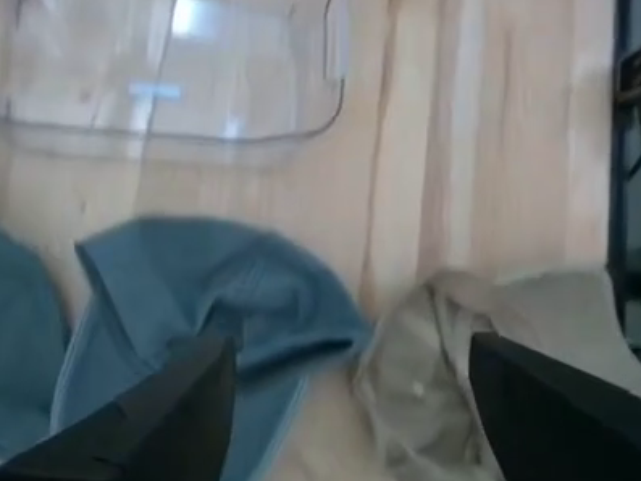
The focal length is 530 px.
Could you estimate how far the cloth at x=546, y=310 is from the camera in millimeters? Digits only.

430

If the gripper were to line up with the cloth at x=546, y=310, would it shift left or right?

right

